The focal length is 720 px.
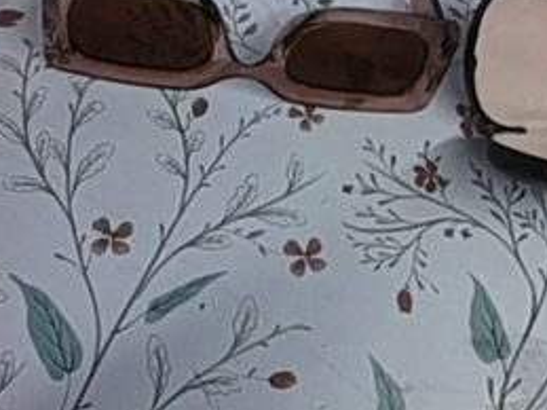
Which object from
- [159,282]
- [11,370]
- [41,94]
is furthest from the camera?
[41,94]

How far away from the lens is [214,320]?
0.219 m

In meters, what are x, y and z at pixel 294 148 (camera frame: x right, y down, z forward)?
(0.007, -0.020, 0.252)

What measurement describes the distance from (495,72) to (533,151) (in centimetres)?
3.6

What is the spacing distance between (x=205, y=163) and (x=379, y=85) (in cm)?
6.9

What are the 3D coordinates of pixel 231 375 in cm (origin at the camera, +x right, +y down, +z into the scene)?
(-1.3, 5.1, 21.2)

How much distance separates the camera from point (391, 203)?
0.249 metres

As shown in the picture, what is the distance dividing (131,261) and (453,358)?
0.352ft

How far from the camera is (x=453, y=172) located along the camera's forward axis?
260 millimetres

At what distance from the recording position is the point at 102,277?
218mm

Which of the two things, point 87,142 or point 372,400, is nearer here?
point 372,400

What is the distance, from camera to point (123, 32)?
0.754 ft

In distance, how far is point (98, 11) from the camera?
0.732 ft

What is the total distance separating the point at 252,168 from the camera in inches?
9.63

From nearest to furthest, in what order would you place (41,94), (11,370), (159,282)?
(11,370) < (159,282) < (41,94)

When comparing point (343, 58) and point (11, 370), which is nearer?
point (11, 370)

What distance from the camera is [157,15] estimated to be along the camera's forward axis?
223mm

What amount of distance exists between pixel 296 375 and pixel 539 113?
0.466 feet

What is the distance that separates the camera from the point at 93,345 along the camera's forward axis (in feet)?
0.682

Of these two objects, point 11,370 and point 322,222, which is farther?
point 322,222

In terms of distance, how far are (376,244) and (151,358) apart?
0.084m

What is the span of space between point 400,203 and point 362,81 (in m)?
0.046

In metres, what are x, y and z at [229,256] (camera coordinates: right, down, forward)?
(-0.014, 0.016, 0.229)
